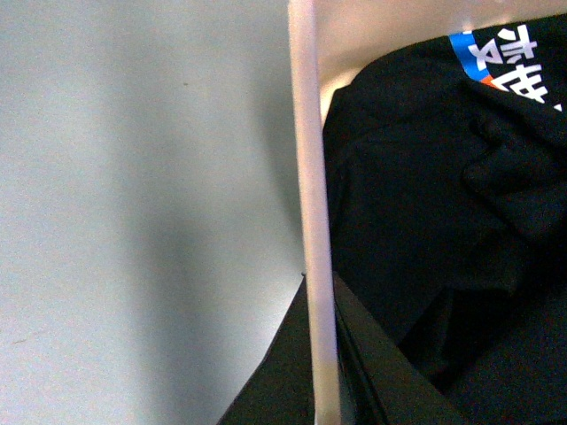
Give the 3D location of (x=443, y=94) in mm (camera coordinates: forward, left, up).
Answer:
(227, -103, 80)

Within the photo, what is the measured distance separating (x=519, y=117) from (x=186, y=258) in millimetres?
329

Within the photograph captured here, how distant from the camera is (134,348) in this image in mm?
387

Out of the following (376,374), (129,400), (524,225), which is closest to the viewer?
(376,374)

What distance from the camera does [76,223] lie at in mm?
404

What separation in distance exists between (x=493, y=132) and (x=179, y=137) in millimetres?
316

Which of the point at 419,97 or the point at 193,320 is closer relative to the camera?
the point at 419,97

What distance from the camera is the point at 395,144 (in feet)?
0.743

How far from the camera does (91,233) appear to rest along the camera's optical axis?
15.85 inches

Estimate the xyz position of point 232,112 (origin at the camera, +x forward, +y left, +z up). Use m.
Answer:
(0.406, 0.058, 0.120)

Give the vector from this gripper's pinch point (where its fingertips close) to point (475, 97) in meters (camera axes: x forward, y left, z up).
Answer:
(0.126, -0.114, 0.096)

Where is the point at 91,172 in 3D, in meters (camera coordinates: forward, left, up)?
(0.410, 0.223, 0.053)

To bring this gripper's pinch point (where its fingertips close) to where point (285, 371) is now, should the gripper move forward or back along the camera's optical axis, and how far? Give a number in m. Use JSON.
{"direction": "back", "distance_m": 0.037}

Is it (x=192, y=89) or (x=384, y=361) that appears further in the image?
(x=192, y=89)

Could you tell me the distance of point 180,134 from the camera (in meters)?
0.408

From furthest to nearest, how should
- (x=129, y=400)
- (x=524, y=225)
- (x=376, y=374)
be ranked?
(x=129, y=400), (x=524, y=225), (x=376, y=374)

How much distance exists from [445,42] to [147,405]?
1.414 ft

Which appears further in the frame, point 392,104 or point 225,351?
point 225,351

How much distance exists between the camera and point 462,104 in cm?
23.0

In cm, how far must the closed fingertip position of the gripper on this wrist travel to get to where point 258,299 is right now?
29.5

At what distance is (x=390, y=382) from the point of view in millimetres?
64

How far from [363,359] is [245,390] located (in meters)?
0.023

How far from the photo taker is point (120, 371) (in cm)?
38.5

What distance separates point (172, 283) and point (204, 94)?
22.0cm

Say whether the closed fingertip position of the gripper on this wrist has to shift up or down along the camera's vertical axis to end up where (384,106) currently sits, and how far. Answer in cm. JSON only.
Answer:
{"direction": "up", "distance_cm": 8.9}

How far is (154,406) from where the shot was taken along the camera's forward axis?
379mm

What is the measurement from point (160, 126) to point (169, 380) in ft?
0.936
